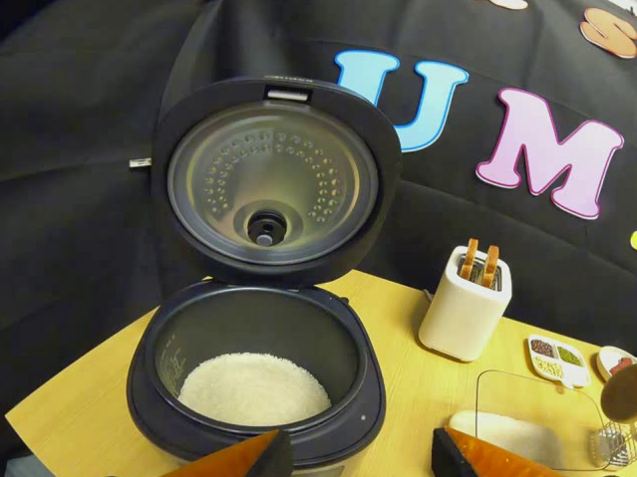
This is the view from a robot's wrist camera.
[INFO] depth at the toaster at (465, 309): 45.9 centimetres
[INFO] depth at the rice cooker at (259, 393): 30.3 centimetres
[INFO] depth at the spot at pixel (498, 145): 64.0 centimetres
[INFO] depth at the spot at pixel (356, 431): 19.6 centimetres
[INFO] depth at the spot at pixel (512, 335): 58.6 centimetres
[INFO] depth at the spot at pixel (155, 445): 15.7 centimetres
